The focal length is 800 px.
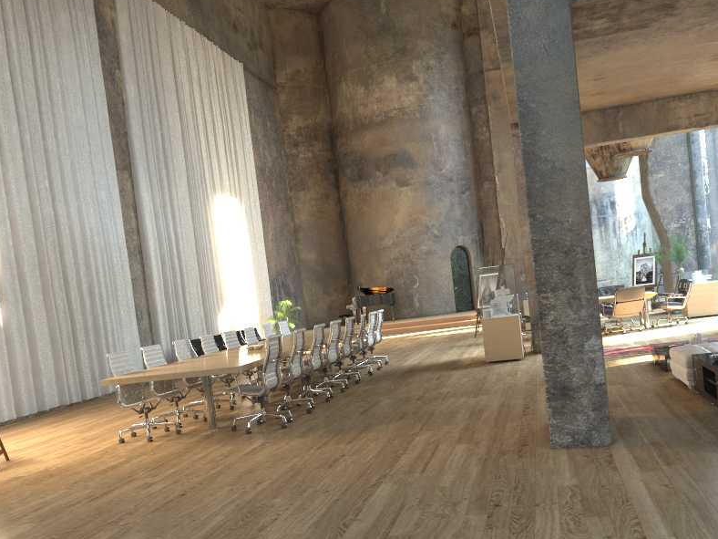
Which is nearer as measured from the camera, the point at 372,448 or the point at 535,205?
the point at 535,205

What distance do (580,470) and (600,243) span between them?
72.6 ft

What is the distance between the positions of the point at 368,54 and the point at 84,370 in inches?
684

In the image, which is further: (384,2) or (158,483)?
(384,2)

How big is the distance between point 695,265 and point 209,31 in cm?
1430

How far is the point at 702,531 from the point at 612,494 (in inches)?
32.5

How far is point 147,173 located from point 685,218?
12394 millimetres

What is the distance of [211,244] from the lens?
67.5ft

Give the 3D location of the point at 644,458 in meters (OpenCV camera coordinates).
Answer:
(1.96, 1.29, 5.41)

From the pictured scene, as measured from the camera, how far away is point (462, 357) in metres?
14.4

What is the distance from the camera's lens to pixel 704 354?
7.80m

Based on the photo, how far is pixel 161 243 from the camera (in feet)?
58.6

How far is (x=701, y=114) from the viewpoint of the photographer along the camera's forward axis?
13063mm

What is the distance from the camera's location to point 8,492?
6.75 meters

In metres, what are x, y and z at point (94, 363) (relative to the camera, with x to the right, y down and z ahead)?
(-4.83, 1.71, 14.44)

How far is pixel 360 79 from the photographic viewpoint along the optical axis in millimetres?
28204

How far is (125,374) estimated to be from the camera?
359 inches

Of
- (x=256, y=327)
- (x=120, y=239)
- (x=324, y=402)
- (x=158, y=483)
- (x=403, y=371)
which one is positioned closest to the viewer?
(x=158, y=483)

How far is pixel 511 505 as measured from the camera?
182 inches

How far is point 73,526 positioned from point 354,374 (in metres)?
7.13

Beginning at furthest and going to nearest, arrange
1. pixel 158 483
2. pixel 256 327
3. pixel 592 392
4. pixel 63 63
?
pixel 256 327, pixel 63 63, pixel 158 483, pixel 592 392

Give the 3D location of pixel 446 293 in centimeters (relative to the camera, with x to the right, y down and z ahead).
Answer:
(298, 83, 2759)

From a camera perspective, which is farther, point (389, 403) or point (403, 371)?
point (403, 371)
